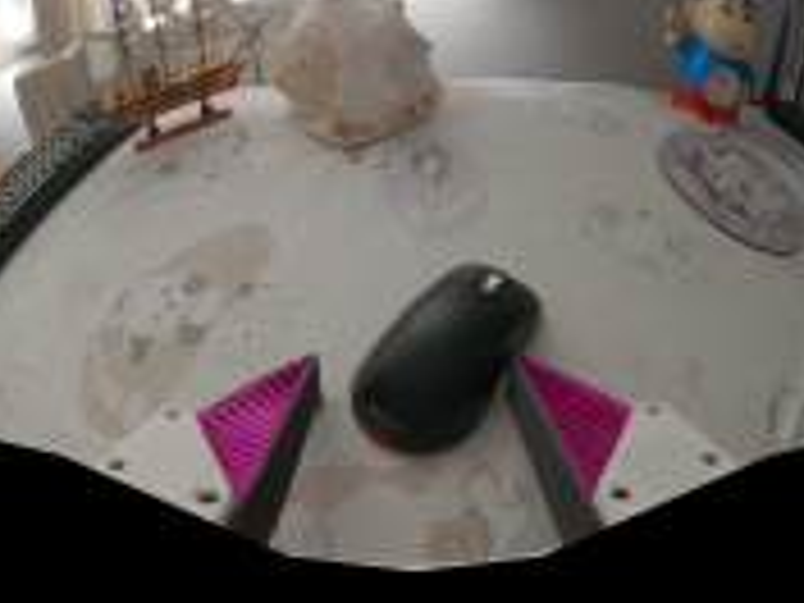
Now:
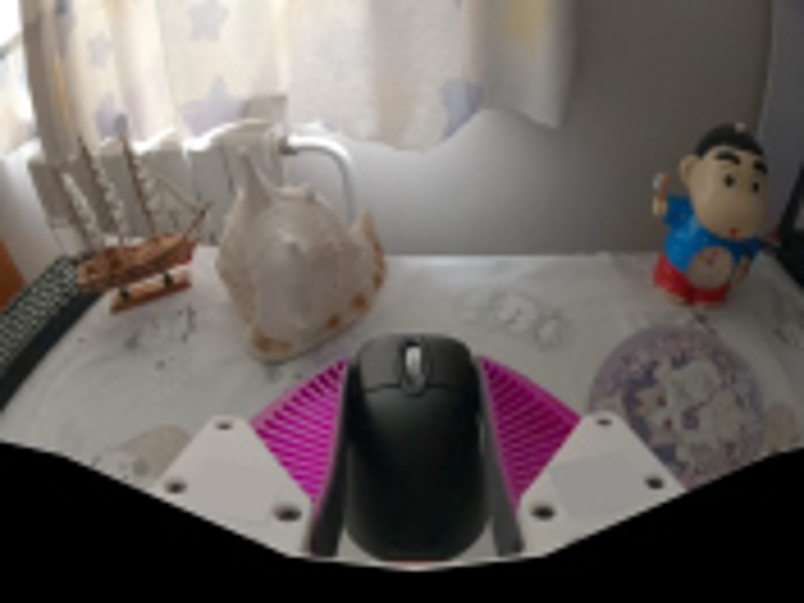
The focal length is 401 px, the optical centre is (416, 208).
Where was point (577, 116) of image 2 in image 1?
out of view
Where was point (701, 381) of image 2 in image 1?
[741, 168]
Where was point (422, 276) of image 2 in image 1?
[477, 89]
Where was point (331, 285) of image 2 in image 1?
[413, 67]
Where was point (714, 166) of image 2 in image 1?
[714, 0]
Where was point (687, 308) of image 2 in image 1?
[708, 124]
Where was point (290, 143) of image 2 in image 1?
hidden
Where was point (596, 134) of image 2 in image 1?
[599, 5]
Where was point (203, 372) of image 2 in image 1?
[270, 169]
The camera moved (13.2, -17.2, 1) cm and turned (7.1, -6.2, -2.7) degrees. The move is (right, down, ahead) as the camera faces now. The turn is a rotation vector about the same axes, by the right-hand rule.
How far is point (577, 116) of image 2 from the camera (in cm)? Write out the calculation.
Match in image 1: out of view, so can't triangulate
Depth ≈ 63.2 cm
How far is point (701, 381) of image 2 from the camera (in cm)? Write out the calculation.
Match in image 1: (741, 168)
Lens distortion: too large to triangulate
Depth ≈ 31.3 cm
